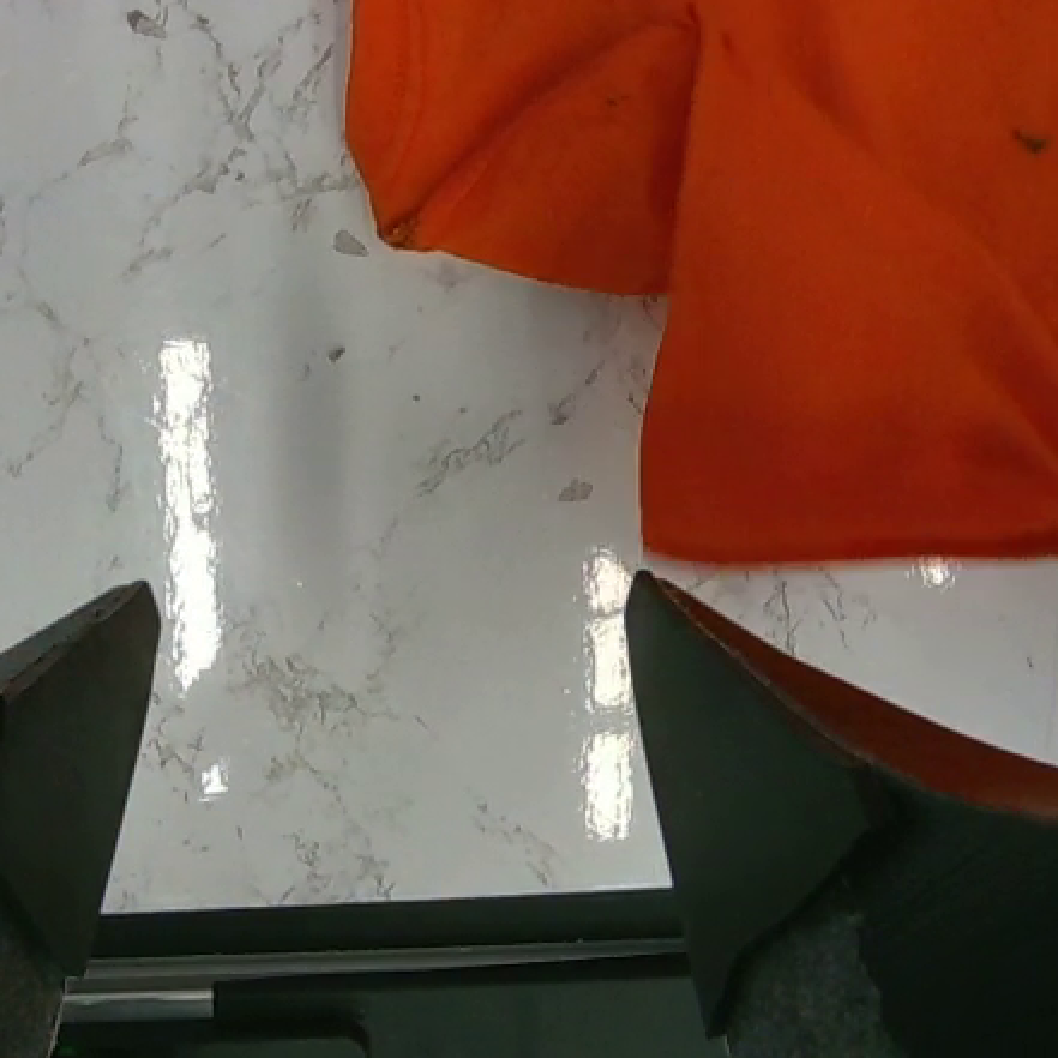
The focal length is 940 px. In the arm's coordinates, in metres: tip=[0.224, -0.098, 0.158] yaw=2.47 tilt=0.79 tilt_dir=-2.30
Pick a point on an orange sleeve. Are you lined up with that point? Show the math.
Orange sleeve: at (576, 125)
Spot straight below the gripper: (364, 503)
Error right in the picture ≈ 0.062 m
Error up in the picture ≈ 0.112 m
Picture right, in the arm's axes = (cos(yaw), sin(yaw)) = (cos(2.47), sin(2.47)) = (-0.783, 0.622)
Picture up, in the arm's axes = (-sin(yaw), cos(yaw)) = (-0.622, -0.783)
Move = error right * picture right + error up * picture up = 0.062 * (-0.783, 0.622) + 0.112 * (-0.622, -0.783) = (-0.118, -0.049) m
Target = tip + move = (0.224, -0.098) + (-0.118, -0.049) = (0.106, -0.147) m
Distance to move = sqrt((-0.118)^2 + (-0.049)^2) = 0.128 m
Lined up (within 0.02 m)? 0.128 >= 0.02, so no
